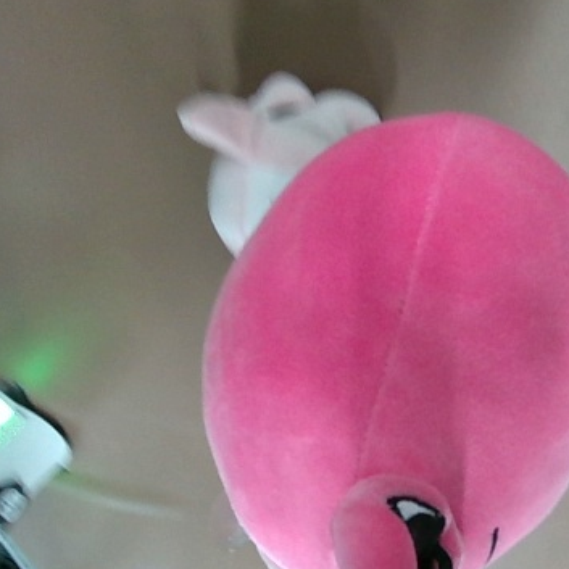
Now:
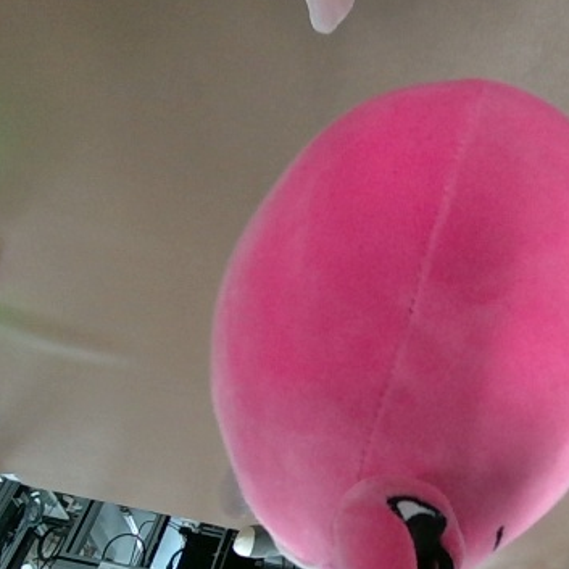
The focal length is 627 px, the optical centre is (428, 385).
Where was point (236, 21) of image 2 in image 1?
hidden
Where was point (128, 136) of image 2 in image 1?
[178, 355]
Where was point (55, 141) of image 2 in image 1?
[125, 360]
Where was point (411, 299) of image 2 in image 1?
moved
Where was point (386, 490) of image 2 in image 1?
moved
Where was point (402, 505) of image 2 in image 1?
moved
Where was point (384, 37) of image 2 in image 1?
hidden
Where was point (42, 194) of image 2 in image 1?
[114, 395]
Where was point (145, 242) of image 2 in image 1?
[193, 426]
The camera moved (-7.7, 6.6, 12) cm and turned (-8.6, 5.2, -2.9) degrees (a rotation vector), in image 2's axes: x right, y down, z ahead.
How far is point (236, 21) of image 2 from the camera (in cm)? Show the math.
Same point in image 1: hidden, so can't triangulate
Depth ~ 45.4 cm
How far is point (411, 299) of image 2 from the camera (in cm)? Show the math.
Same point in image 1: it moved, so can't triangulate
Depth ~ 17.2 cm
